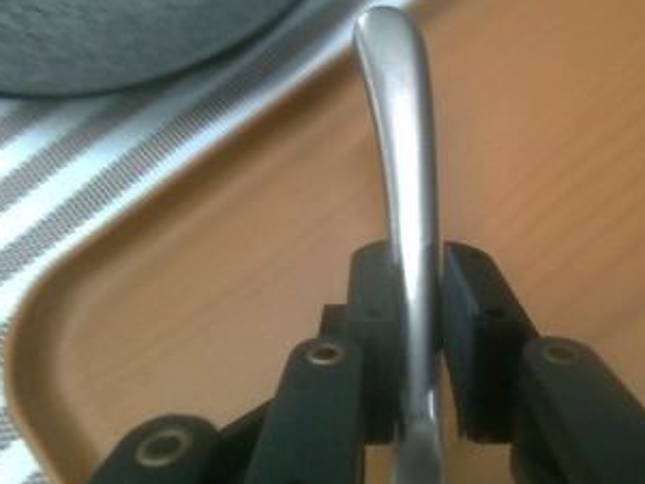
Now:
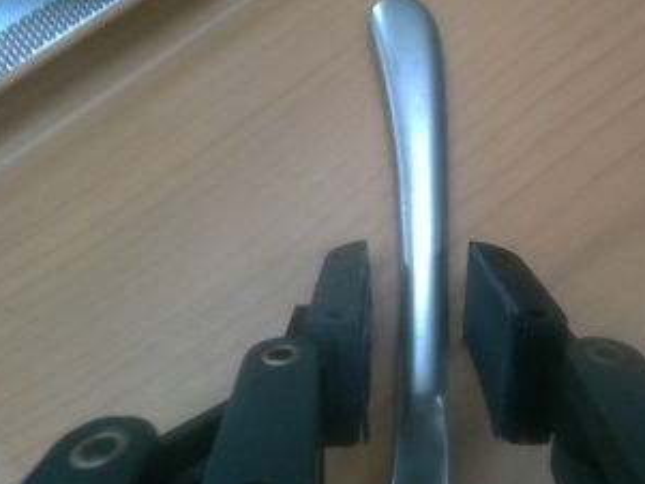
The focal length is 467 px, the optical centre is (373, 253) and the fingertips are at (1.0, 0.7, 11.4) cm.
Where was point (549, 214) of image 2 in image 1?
[577, 291]
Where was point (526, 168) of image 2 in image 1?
[556, 253]
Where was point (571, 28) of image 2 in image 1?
[590, 133]
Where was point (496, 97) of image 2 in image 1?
[529, 194]
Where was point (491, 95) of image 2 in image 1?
[526, 192]
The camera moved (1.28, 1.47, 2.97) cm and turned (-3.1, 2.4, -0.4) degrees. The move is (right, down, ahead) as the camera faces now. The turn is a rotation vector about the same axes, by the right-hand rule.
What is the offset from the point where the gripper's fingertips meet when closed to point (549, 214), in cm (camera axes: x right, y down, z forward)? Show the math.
In image 1: (577, 291)
Lens distortion: small
Corrected for the turn = (577, 291) rotated by (3.1, -2.4, 0.4) degrees = (553, 267)
Disparity in y = 267 − 214 = 53 px
Pixels from centre = 267 − 253 = 14 px
Depth = (focal length × move down − pixels from centre × move ahead) ÷ disparity = (467 × 1.47 − 14 × 2.97) ÷ 53 = (686.49 − 41.58) ÷ 53 = 644.91 ÷ 53 = 12.2 cm
Right of the camera = (x − centre x) × depth ÷ focal length = (549 − 373) × 12.2 ÷ 467 = 4.6 cm
Down from the camera = (y − centre y) × depth ÷ focal length = (214 − 253) × 12.2 ÷ 467 = -1.0 cm
From the fingertips = (right, down, depth) − fingertips = (4.6, -1.0, 12.2) − (1.0, 0.7, 11.4) = (3.6, -1.7, 0.8) cm
Between the fingers? maybe
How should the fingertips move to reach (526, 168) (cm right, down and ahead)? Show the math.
In image 1: (556, 253)
Lens distortion: small
Corrected for the turn = (556, 253) rotated by (3.1, -2.4, 0.4) degrees = (534, 229)
Disparity in y = 229 − 168 = 61 px
Pixels from centre = 229 − 253 = -24 px
Depth = (focal length × move down − pixels from centre × move ahead) ÷ disparity = (467 × 1.47 − (-24) × 2.97) ÷ 61 = (686.49 − (-71.28)) ÷ 61 = 757.77 ÷ 61 = 12.4 cm
Right of the camera = (x − centre x) × depth ÷ focal length = (526 − 373) × 12.4 ÷ 467 = 4.1 cm
Down from the camera = (y − centre y) × depth ÷ focal length = (168 − 253) × 12.4 ÷ 467 = -2.3 cm
From the fingertips = (right, down, depth) − fingertips = (4.1, -2.3, 12.4) − (1.0, 0.7, 11.4) = (3.1, -3.0, 1.0) cm
Between the fingers? no
